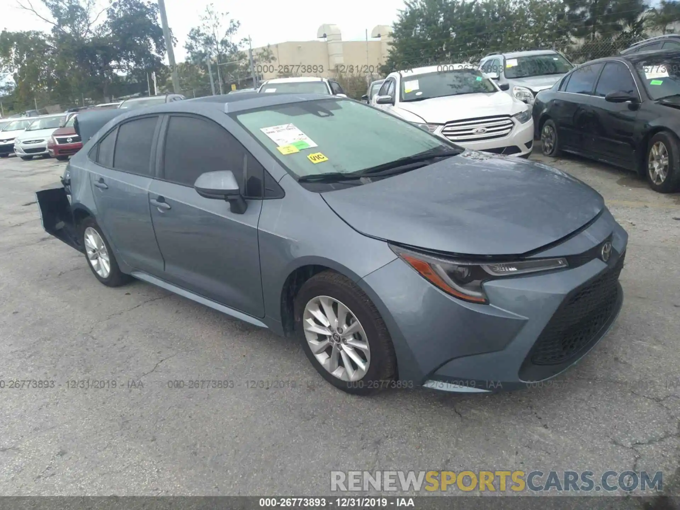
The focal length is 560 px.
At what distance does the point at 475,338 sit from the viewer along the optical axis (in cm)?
260

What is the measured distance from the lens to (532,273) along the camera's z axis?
259cm

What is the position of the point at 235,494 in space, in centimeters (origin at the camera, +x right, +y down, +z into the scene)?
(-48, 110, 257)

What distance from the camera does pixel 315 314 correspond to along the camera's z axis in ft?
10.4

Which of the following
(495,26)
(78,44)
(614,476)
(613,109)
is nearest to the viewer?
(614,476)

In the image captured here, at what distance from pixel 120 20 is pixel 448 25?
23.7 metres

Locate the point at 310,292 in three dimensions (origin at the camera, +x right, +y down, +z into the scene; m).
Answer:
(-0.16, 0.20, 3.10)

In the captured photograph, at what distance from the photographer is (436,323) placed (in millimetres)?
2625

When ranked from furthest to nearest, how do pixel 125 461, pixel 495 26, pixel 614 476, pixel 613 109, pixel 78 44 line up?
pixel 78 44, pixel 495 26, pixel 613 109, pixel 125 461, pixel 614 476

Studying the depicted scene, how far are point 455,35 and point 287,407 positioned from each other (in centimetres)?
2569

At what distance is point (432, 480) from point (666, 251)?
350cm

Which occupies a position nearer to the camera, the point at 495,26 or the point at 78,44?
the point at 495,26

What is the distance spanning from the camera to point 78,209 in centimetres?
522

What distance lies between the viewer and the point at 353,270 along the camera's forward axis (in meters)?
2.81

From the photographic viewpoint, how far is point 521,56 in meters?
12.8

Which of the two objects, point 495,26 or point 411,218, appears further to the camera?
point 495,26

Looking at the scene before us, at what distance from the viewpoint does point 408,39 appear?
2997 cm

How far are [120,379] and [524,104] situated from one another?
22.6 feet

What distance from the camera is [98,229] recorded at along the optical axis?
5.03 metres

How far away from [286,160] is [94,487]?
6.60 feet

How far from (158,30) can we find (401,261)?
43706mm

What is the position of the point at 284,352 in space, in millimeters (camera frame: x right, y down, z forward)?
(-376, 660, 3809)
